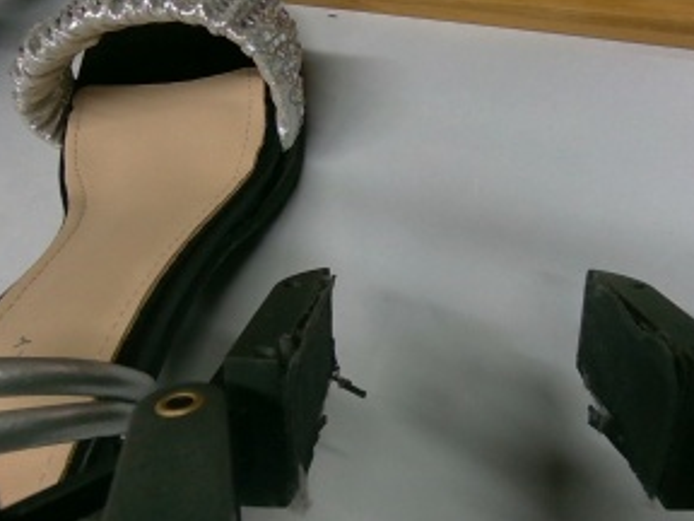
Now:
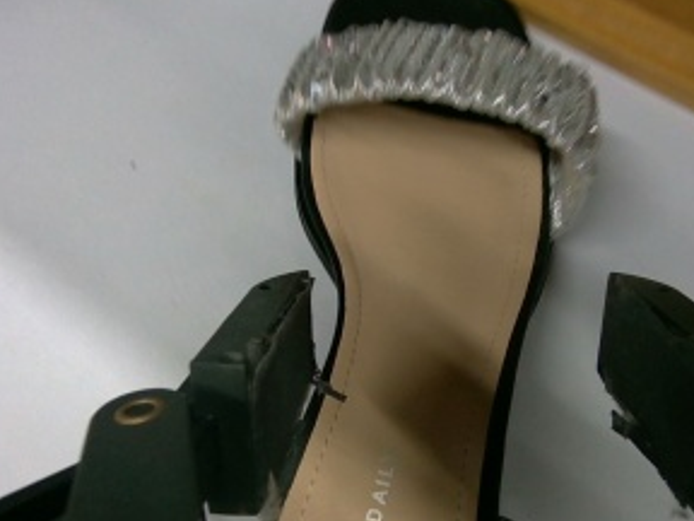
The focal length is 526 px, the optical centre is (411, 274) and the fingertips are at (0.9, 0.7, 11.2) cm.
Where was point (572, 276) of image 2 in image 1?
[321, 187]
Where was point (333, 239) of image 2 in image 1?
[70, 199]
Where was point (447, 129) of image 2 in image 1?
[188, 87]
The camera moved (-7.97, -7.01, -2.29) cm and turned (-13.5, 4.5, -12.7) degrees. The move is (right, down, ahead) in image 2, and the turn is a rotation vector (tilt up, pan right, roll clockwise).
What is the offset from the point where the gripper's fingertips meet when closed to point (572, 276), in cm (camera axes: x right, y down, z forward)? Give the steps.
Same point in image 1: (321, 187)
Lens distortion: small
Corrected for the turn = (321, 187) rotated by (13.5, -4.5, 12.7) degrees = (307, 25)
Disparity in x = 307 - 572 = -265 px
Pixels from centre = 307 - 411 = -104 px
Depth = (focal length * move right - pixels from centre * move ahead) / disparity = (526 * (-7.97) - (-104) * (-2.29)) / (-265) = (-4192.22 - 238.16) / (-265) = -4430.38 / (-265) = 16.7 cm
Right of the camera = (x - centre x) * depth / focal length = (572 - 411) * 16.7 / 526 = 5.1 cm
Down from the camera = (y - centre y) * depth / focal length = (276 - 274) * 16.7 / 526 = 0.1 cm
From the fingertips = (right, down, depth) - fingertips = (5.1, 0.1, 16.7) - (0.9, 0.7, 11.2) = (4.2, -0.6, 5.5) cm
Would closing now pinch that exact spot? no
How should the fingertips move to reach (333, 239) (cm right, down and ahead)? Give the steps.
Same point in image 1: (70, 199)
Lens distortion: small
Corrected for the turn = (70, 199) rotated by (13.5, -4.5, 12.7) degrees = (19, -34)
Disparity in x = 19 - 333 = -314 px
Pixels from centre = 19 - 411 = -392 px
Depth = (focal length * move right - pixels from centre * move ahead) / disparity = (526 * (-7.97) - (-392) * (-2.29)) / (-314) = (-4192.22 - 897.68) / (-314) = -5089.9 / (-314) = 16.2 cm
Right of the camera = (x - centre x) * depth / focal length = (333 - 411) * 16.2 / 526 = -2.4 cm
Down from the camera = (y - centre y) * depth / focal length = (239 - 274) * 16.2 / 526 = -1.1 cm
From the fingertips = (right, down, depth) - fingertips = (-2.4, -1.1, 16.2) - (0.9, 0.7, 11.2) = (-3.3, -1.8, 5.0) cm
Would closing now pinch that exact spot? no
